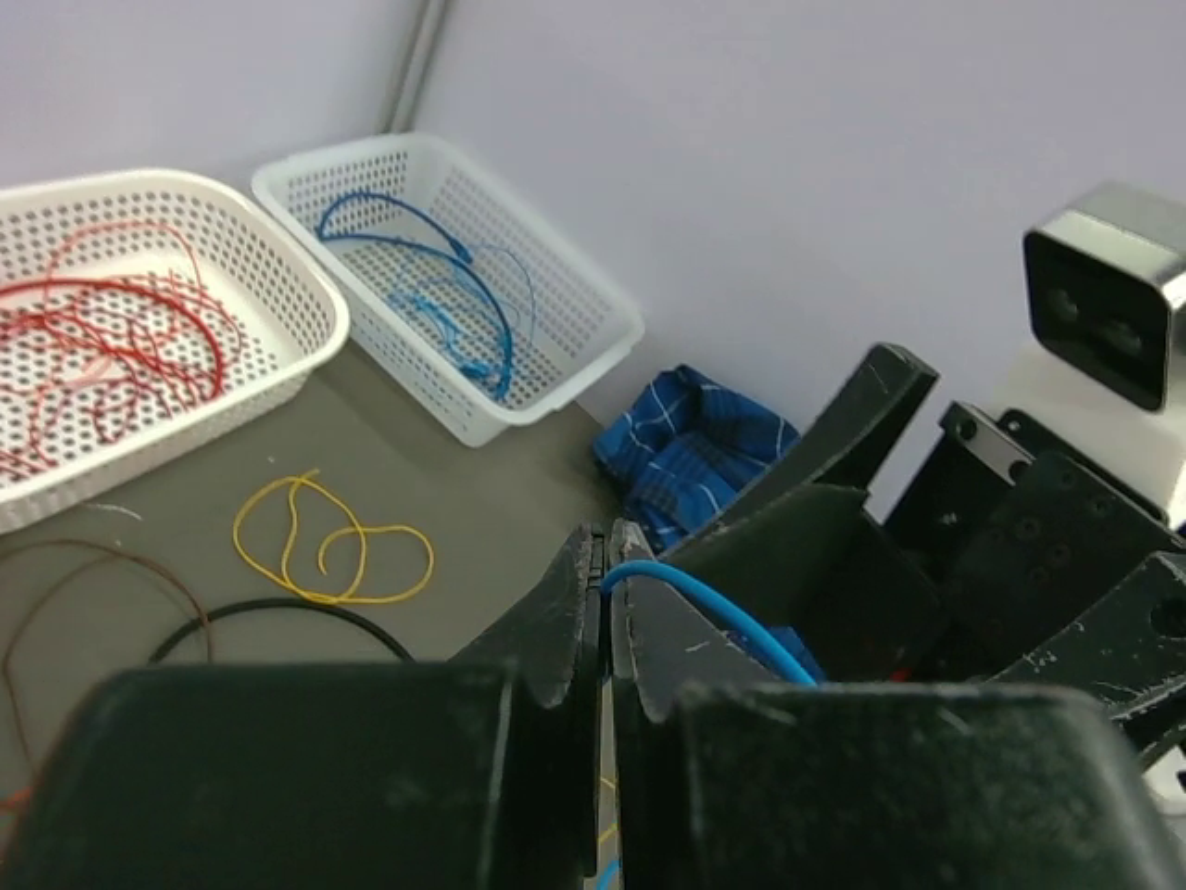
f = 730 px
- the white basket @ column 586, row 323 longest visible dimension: 35.7 cm
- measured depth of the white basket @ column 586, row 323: 82.6 cm
